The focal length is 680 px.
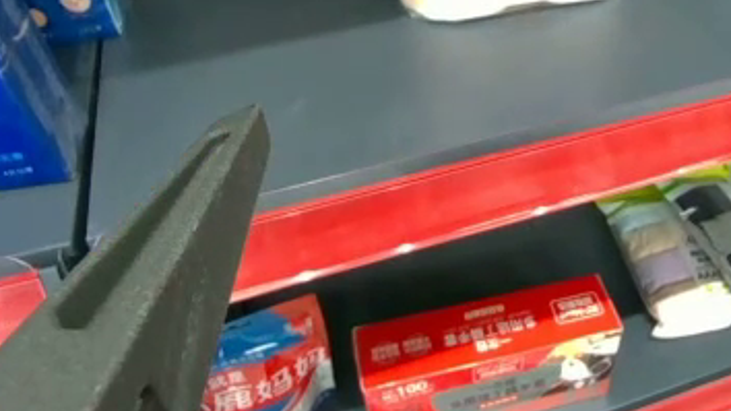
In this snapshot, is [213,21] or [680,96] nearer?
[680,96]

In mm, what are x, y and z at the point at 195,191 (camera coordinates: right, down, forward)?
(-26, -2, 111)

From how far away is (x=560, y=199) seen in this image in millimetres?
356

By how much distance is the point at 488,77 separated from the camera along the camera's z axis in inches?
15.07

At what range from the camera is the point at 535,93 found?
36.5 centimetres

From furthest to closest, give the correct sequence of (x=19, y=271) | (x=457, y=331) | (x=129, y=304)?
(x=457, y=331) > (x=19, y=271) > (x=129, y=304)

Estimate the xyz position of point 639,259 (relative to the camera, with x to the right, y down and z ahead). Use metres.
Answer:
(0.311, 0.063, 0.737)

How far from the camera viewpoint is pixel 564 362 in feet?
1.97

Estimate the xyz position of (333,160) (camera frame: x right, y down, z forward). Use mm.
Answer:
(-15, -23, 345)

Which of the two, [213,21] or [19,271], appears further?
[213,21]

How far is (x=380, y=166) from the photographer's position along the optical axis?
1.107 ft

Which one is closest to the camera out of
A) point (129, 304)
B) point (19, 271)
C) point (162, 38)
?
point (129, 304)

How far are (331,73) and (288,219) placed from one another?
0.360 ft

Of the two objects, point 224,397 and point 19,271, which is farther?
point 224,397

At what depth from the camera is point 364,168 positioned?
33.7 cm

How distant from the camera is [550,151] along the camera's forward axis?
0.34m

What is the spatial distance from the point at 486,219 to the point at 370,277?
462 millimetres

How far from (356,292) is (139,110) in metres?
0.44

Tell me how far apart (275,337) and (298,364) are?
0.154ft

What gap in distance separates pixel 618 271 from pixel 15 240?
61.9cm

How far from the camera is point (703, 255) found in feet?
2.32

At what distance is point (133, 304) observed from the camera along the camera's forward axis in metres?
0.09

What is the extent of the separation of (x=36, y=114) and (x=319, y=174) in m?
0.13
